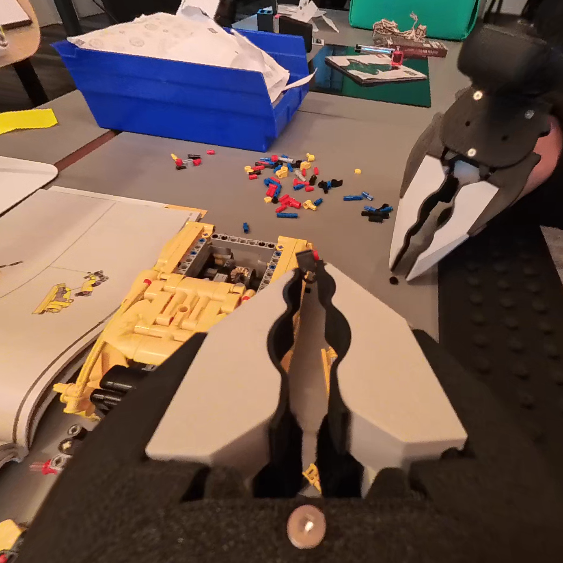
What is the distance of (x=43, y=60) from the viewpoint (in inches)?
119.20

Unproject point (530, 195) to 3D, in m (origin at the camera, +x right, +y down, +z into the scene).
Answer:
(0.241, -0.082, 0.297)

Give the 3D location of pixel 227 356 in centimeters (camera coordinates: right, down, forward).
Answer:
(-1.4, 2.0, 8.7)

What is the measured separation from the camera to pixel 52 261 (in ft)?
1.071

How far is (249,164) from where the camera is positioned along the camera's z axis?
46.2cm

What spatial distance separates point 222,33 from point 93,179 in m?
0.279

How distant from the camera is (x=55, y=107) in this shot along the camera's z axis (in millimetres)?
593

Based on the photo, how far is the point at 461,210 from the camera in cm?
25.8

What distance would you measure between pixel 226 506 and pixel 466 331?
239mm

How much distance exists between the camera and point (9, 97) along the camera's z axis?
2.410m

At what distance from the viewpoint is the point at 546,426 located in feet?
0.581

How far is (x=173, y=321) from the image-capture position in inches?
7.49

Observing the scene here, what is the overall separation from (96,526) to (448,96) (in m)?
0.854

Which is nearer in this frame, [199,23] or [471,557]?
[471,557]

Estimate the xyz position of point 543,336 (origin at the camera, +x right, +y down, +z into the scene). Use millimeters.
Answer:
(195, 41, 221)

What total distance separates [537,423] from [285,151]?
44.2 centimetres

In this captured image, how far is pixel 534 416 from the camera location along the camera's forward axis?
0.182 m

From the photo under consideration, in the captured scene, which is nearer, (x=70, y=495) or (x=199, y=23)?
(x=70, y=495)

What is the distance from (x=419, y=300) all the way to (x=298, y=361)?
0.127 m

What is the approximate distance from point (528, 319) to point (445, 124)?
169 mm
